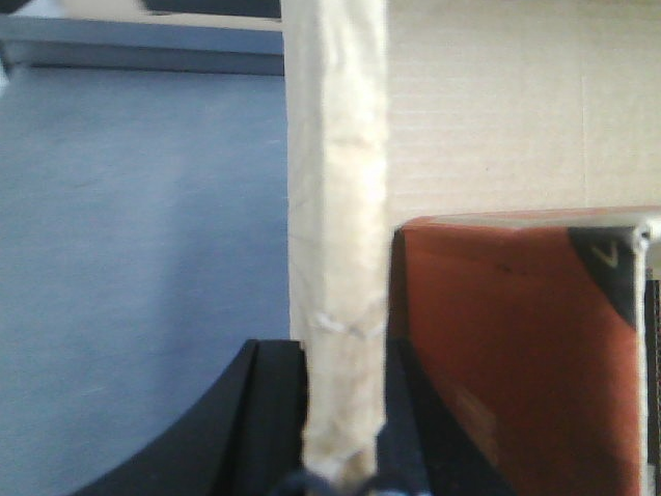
(1) Tell me: the reddish-brown panel at (507, 353) or the point at (278, 395), which is nearer the camera?
Solution: The point at (278, 395).
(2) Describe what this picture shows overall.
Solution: A pale cardboard edge runs vertically through the middle of the view, very close to the camera, with dark gripper fingers on either side of it near the bottom. To the right are a beige cardboard surface and a reddish-orange panel with a pale edge and a dark corner. A plain blue-grey surface fills most of the left side.
(3) Camera distance of the point at (336, 205)?
Solution: 2.9 inches.
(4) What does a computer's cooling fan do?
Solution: It moves air through the computer to carry heat away from its parts.
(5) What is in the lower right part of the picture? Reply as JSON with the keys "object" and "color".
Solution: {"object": "flat panel with a pale edge", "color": "reddish orange"}
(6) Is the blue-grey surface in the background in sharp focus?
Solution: No, the blue-grey surface looks soft and blurry.
